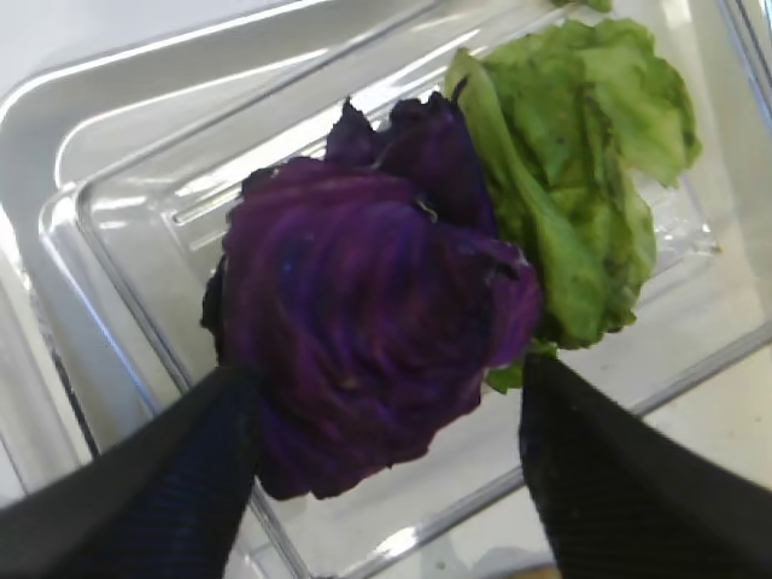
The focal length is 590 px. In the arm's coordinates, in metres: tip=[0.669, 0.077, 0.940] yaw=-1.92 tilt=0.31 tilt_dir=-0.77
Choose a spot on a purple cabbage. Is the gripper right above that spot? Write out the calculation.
Purple cabbage: at (363, 327)
Where the gripper would land: (366, 342)
Offset right in the image ≈ -0.001 m
Offset up in the image ≈ 0.004 m
Image right, in the arm's axes = (cos(yaw), sin(yaw)) = (cos(-1.92), sin(-1.92)) = (-0.342, -0.940)
Image up, in the arm's axes = (-sin(yaw), cos(yaw)) = (0.940, -0.342)
Move = offset right × image right + offset up × image up = -0.001 × (-0.342, -0.940) + 0.004 × (0.940, -0.342) = (0.004, 0.000) m
Goal = tip + move = (0.669, 0.077) + (0.004, 0.000) = (0.673, 0.077) m
Distance to move = √(0.004² + 0.000²) = 0.004 m
Lined up (within 0.02 m)? 0.004 < 0.02, so yes
